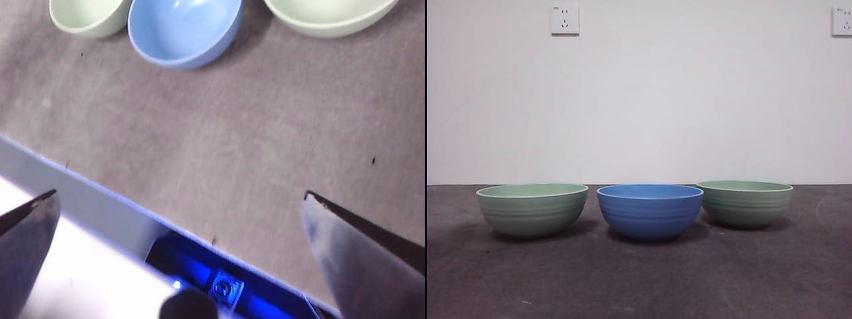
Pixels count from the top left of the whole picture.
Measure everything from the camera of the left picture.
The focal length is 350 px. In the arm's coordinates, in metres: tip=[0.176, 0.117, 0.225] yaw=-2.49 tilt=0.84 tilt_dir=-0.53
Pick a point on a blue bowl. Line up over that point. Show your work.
Blue bowl: pixel (186, 8)
Spot straight below the gripper: (273, 245)
Error right in the image: about -0.080 m
Error up in the image: about 0.282 m
Image right, in the arm's axes = (cos(yaw), sin(yaw)) = (cos(-2.49), sin(-2.49)) = (-0.795, -0.606)
Image up, in the arm's axes = (-sin(yaw), cos(yaw)) = (0.606, -0.795)
Move = error right * image right + error up * image up = -0.080 * (-0.795, -0.606) + 0.282 * (0.606, -0.795) = (0.234, -0.176) m
Goal = tip + move = (0.176, 0.117) + (0.234, -0.176) = (0.410, -0.059) m
Distance to move = sqrt(0.234^2 + (-0.176)^2) = 0.293 m
Already lined up (within 0.02 m)? 0.293 >= 0.02, so no
